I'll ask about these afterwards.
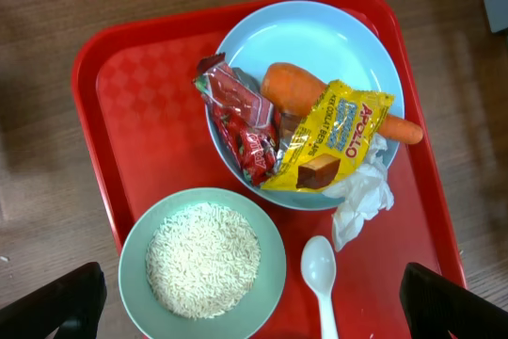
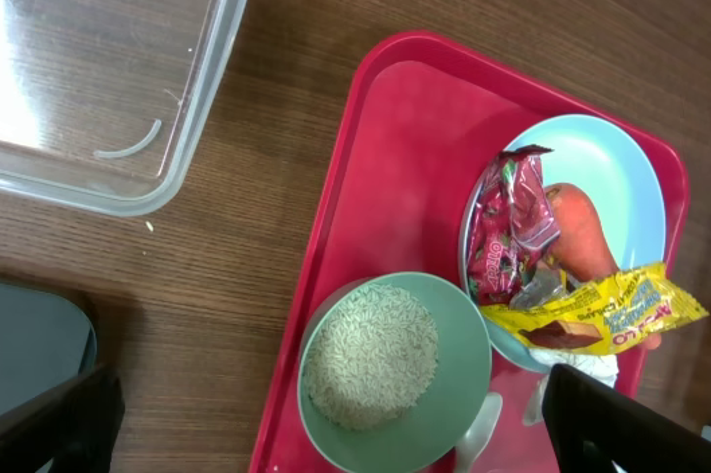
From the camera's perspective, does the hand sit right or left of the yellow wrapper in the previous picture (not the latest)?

left

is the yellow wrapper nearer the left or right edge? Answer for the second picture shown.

right

